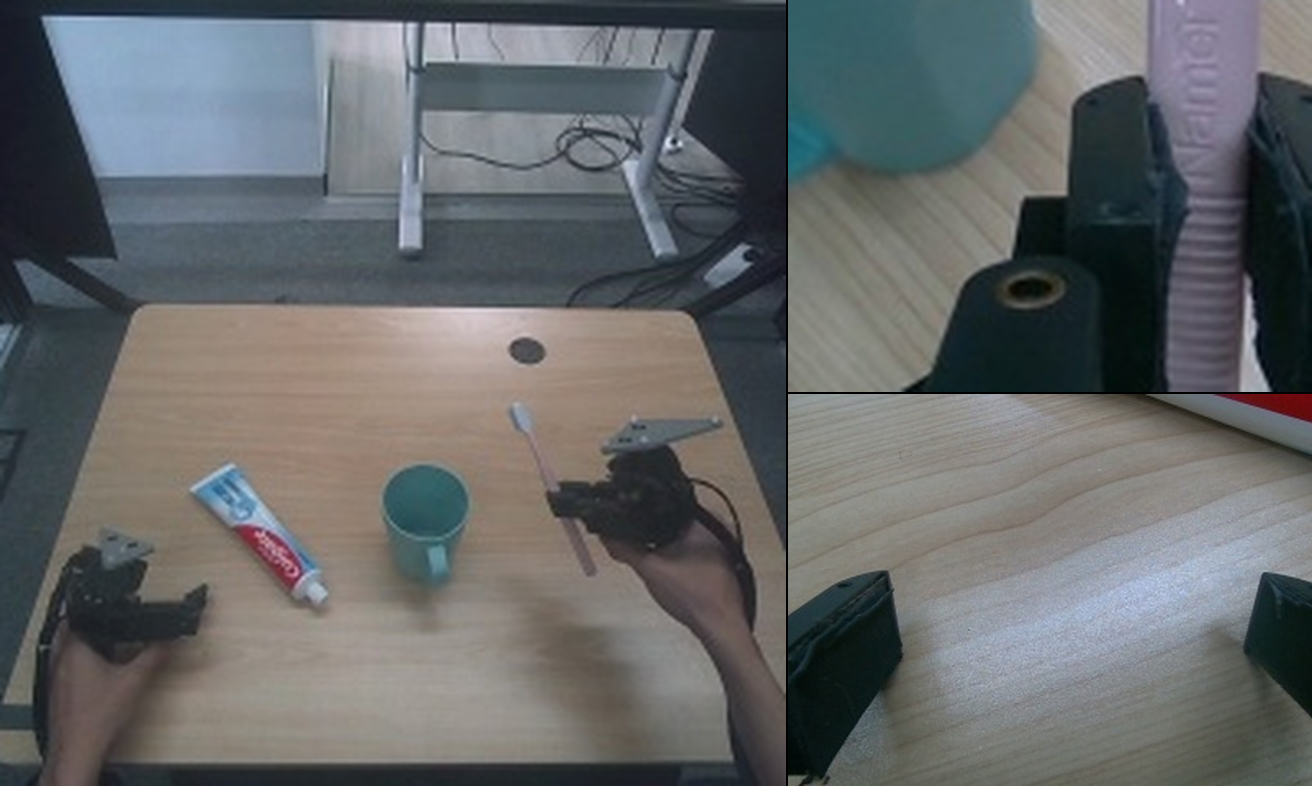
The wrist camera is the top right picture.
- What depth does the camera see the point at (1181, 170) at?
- 9.6 cm
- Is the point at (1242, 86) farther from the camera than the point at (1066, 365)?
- Yes
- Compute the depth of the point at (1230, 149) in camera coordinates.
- 9.6 cm
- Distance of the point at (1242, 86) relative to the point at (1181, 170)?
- 1.1 cm
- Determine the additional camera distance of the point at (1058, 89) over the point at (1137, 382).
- 17.2 cm
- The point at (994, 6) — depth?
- 20.8 cm
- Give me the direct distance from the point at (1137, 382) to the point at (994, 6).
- 14.4 cm
